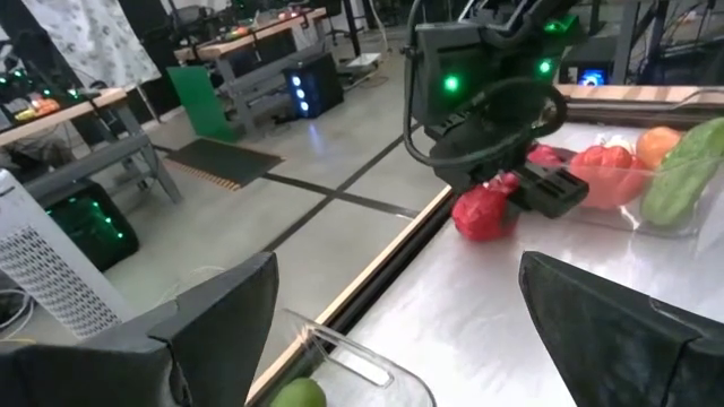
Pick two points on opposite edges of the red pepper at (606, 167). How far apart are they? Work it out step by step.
Actual span ≈ 7.3 cm
Opposite edges: (600, 146), (619, 205)
Apparent span = sqrt((619 - 600)^2 + (205 - 146)^2) = 62 px
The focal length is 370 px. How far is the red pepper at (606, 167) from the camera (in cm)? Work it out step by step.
Depth = focal length * actual span / apparent span = 370 * 7.3 / 62 = 43.6 cm
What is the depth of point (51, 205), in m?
2.078
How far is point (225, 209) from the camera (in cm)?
252.7
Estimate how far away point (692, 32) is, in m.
2.666
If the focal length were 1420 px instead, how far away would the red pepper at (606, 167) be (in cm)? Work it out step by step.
Depth = focal length * actual span / apparent span = 1420 * 7.3 / 62 = 167.2 cm
